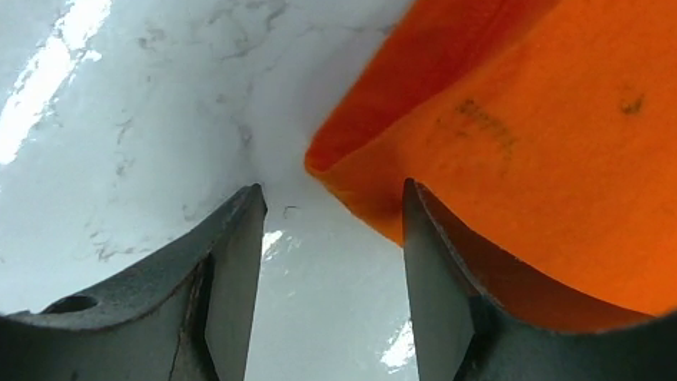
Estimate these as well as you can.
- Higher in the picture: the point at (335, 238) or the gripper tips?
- the gripper tips
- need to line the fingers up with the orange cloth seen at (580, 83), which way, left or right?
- right
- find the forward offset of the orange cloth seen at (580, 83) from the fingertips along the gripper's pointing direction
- approximately 1.2 in
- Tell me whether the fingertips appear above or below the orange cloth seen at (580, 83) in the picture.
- below
